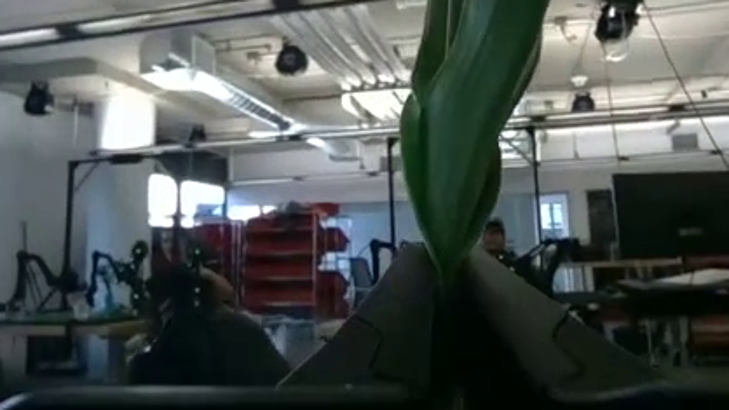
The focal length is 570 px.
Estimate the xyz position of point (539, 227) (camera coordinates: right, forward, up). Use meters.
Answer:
(1.313, 4.189, -0.167)

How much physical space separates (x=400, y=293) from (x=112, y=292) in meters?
3.86

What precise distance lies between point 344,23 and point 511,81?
4049 millimetres

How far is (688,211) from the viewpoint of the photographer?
260.1 centimetres

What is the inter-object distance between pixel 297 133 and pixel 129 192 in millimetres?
1420

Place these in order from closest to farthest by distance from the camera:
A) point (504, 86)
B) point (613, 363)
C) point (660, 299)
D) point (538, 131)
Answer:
point (613, 363) < point (504, 86) < point (660, 299) < point (538, 131)

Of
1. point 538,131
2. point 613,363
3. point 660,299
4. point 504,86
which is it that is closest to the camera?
point 613,363

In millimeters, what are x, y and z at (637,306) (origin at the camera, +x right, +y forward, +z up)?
(1318, 2683, -487)

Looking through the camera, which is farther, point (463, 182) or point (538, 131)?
point (538, 131)

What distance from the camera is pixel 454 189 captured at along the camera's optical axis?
0.09 meters

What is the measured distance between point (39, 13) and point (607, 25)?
4.06 m

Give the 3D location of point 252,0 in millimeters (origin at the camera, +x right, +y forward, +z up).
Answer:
(-546, 2760, 998)

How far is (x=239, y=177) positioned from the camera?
5.12 meters

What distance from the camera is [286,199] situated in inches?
199.20

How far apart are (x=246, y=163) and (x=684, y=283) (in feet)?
12.10

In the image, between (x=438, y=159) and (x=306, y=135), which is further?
(x=306, y=135)

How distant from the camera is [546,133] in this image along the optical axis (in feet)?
14.86

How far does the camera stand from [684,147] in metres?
4.62

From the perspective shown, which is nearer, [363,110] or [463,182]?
[463,182]

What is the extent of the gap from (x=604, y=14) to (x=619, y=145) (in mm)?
1129

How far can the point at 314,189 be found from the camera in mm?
5032

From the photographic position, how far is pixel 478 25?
88mm

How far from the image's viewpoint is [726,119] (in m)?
4.61
